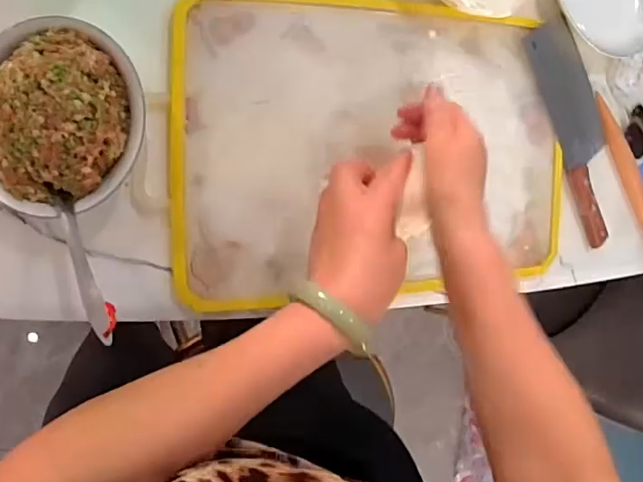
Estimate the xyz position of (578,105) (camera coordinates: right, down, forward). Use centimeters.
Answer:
(31.0, -15.7, 60.0)

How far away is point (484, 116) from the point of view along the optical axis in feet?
1.843

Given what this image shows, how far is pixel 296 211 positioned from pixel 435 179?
158 millimetres

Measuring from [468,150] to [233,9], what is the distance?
0.241m

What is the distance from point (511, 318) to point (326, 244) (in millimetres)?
141

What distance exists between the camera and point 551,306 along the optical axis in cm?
106.3

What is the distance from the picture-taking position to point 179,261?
493 millimetres

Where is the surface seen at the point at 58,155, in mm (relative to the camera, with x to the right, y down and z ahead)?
(-189, -56, 361)

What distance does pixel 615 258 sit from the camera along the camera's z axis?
0.683m

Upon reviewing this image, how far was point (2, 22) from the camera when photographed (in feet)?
1.330

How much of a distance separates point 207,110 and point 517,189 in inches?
13.71

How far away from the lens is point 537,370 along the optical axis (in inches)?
12.91

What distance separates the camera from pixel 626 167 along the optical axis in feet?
2.126

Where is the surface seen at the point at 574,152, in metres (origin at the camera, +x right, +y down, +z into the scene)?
(0.304, -0.100, 0.610)

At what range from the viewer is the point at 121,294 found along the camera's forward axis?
0.497 metres

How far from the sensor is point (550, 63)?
57.2cm
